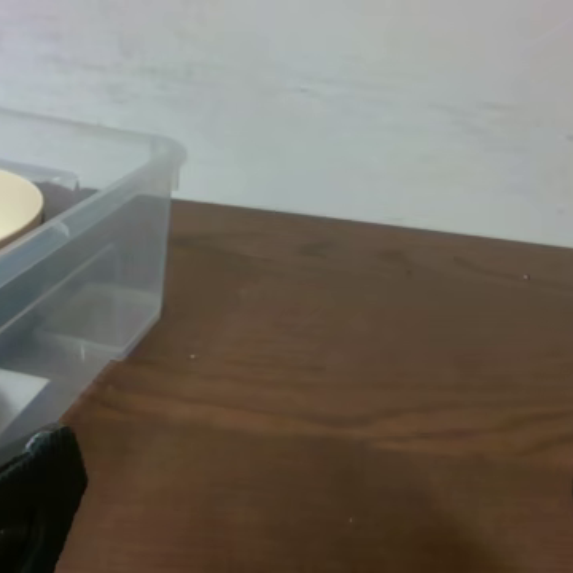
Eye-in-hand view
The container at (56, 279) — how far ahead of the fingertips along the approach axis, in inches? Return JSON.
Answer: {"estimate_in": 6.4}
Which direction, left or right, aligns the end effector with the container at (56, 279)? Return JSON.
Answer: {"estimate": "left"}
